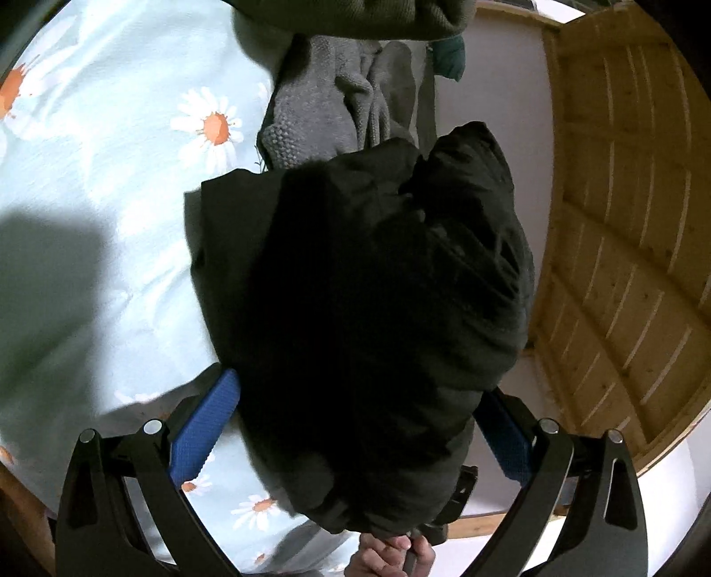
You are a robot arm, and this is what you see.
Please tell me the depth of the surface at (495, 89) as seen from the camera. Don't use digits.

Eighty-four centimetres

Work out how far the surface at (442, 127) is from the camera's viewpoint. Don't use digits.

One hundred one centimetres

Find the distance between the surface at (495, 89) and the surface at (509, 434). Don't use digits.

One hundred thirty-seven centimetres

please estimate depth for the surface at (539, 404)
Don't use digits.

One hundred sixteen centimetres

Estimate the camera's range to the surface at (573, 164). Don't use digits.

Eighty-five centimetres

between the surface at (442, 128) and the surface at (509, 434) which is further from camera

The surface at (442, 128)

